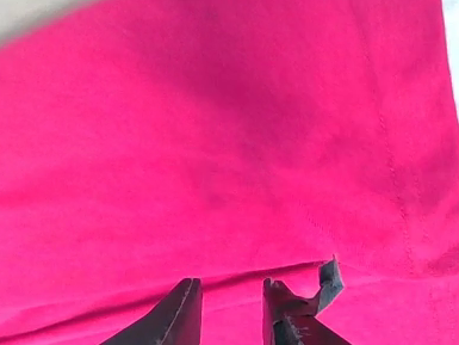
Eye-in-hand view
Q: Moving forward 10 cm along where it's aimed, does the hand stay short of the cloth at (239, 119)?
A: nope
